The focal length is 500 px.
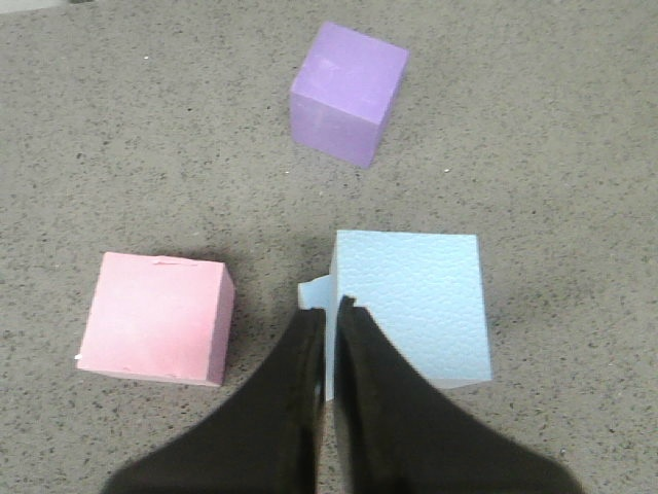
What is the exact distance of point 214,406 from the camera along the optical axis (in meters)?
0.297

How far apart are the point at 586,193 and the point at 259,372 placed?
34.4 cm

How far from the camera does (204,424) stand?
6.9 centimetres

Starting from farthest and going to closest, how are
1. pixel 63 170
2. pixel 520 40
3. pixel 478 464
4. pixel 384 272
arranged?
pixel 520 40
pixel 63 170
pixel 384 272
pixel 478 464

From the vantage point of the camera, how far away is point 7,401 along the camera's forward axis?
0.291 m

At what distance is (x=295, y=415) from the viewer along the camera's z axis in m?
0.072

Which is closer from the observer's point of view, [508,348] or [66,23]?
[508,348]

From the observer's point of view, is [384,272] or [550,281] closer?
[384,272]

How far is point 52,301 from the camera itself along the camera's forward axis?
1.026 ft

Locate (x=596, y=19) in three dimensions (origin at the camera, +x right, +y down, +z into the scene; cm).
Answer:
(22.4, -17.2, 42.7)

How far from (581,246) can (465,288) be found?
0.606 feet

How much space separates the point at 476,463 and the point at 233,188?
0.305 m

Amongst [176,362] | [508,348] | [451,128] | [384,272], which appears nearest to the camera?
[384,272]

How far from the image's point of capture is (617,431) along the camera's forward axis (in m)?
0.307

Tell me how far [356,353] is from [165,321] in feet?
0.601

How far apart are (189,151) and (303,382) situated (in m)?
0.299

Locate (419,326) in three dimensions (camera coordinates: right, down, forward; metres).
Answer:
(0.036, 0.041, 0.201)

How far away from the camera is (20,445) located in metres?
0.283

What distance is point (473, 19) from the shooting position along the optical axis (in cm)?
41.8

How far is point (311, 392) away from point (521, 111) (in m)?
0.354

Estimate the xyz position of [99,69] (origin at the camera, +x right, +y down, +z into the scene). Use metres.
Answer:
(-0.170, -0.114, 0.375)

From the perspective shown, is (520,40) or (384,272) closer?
(384,272)

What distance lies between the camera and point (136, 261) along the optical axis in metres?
0.264
